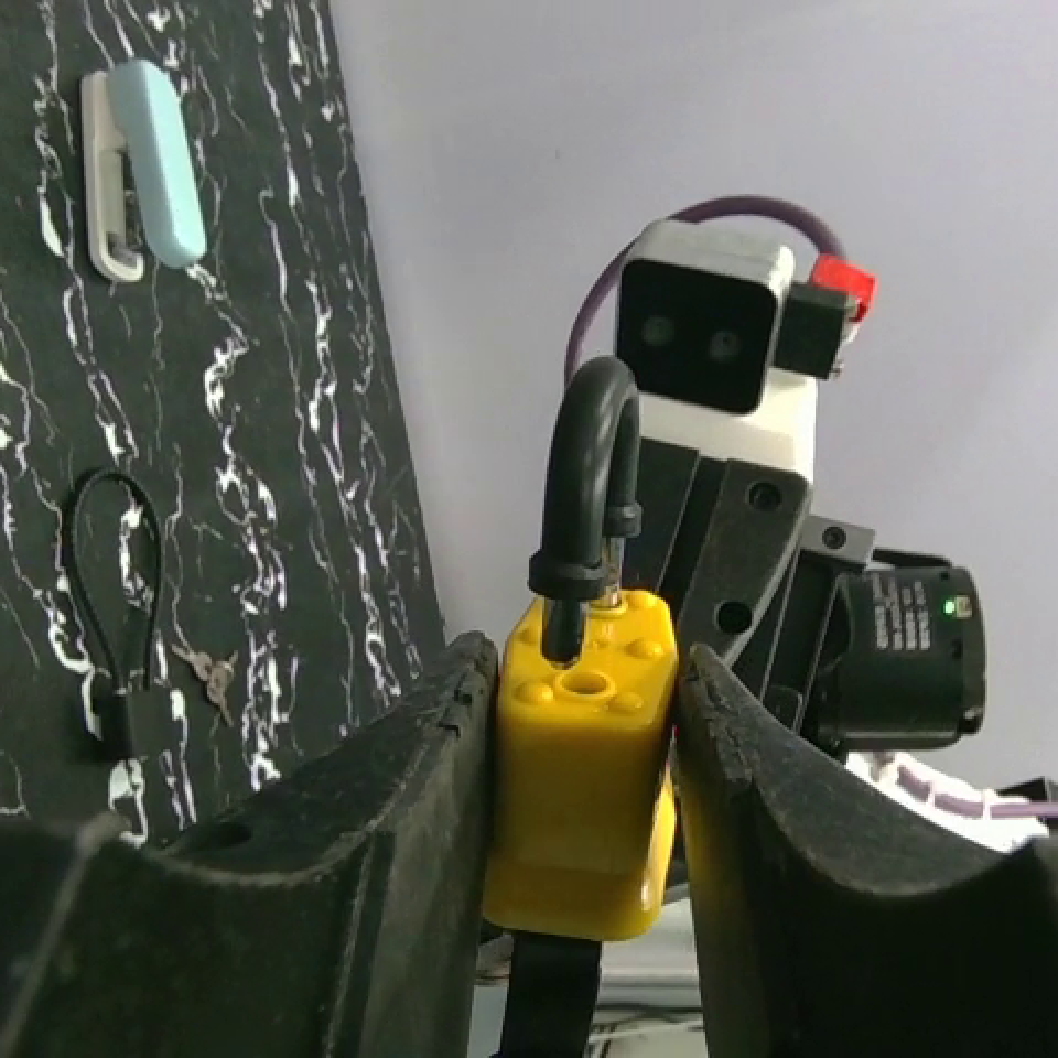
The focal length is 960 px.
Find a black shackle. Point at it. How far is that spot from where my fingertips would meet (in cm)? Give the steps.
Where the fingertips would meet: pixel (584, 651), depth ≈ 14.9 cm
Black shackle: pixel (594, 516), depth ≈ 12.2 cm
Ahead = object depth - fingertip depth = 12.2 - 14.9 = -2.7 cm
Right of the fingertips ≈ 0.2 cm
Down from the fingertips ≈ -2.0 cm
Distance = √(ahead² + right² + down²) = √((-2.7)² + 0.2² + (-2.0)²) = 3.4 cm
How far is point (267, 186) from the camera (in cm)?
62.8
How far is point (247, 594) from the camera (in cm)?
55.6
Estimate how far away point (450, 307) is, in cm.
80.9
